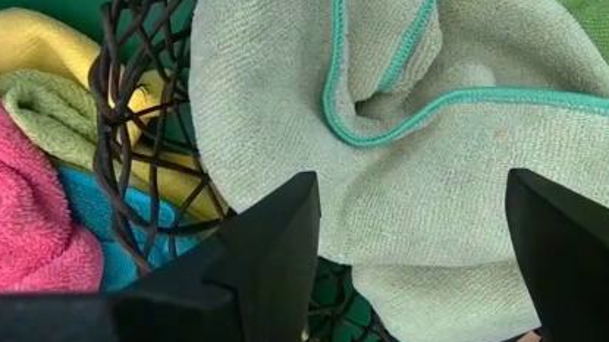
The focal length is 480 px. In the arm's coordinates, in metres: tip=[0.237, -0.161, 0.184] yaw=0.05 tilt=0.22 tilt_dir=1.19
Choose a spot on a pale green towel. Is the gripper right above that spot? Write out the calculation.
Pale green towel: at (396, 106)
Spot straight below the gripper: (369, 125)
Error right in the picture ~ 0.013 m
Error up in the picture ~ 0.007 m
Picture right, in the arm's axes = (cos(yaw), sin(yaw)) = (cos(0.05), sin(0.05)) = (0.999, 0.050)
Picture up, in the arm's axes = (-sin(yaw), cos(yaw)) = (-0.050, 0.999)
Move = error right * picture right + error up * picture up = 0.013 * (0.999, 0.050) + 0.007 * (-0.050, 0.999) = (0.013, 0.008) m
Goal = tip + move = (0.237, -0.161) + (0.013, 0.008) = (0.250, -0.153) m
Length of the move = sqrt(0.013**2 + 0.008**2) = 0.015 m
Lined up (within 0.02 m)? 0.015 < 0.02, so yes
